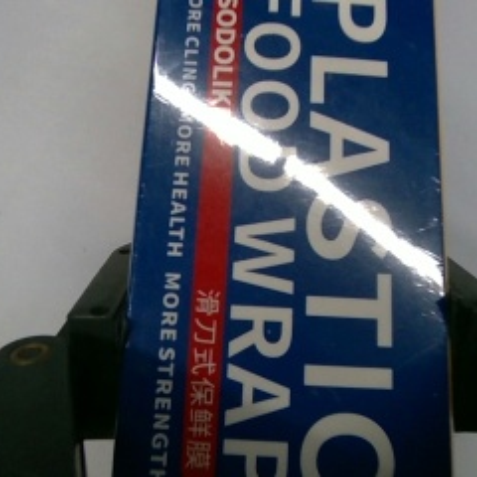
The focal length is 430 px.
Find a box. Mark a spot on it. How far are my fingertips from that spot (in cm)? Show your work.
Where the fingertips would meet: pixel (267, 271), depth: about 11.2 cm
Box: pixel (285, 370), depth: about 5.9 cm
Forward = object depth - fingertip depth = 5.9 - 11.2 = -5.3 cm
Right of the fingertips: about -0.2 cm
Down from the fingertips: about 1.0 cm
Total distance = sqrt(forward^2 + right^2 + down^2) = sqrt((-5.3)^2 + (-0.2)^2 + 1.0^2) = 5.4 cm
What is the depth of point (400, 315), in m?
0.061
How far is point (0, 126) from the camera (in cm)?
12.7
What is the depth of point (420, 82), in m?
0.068
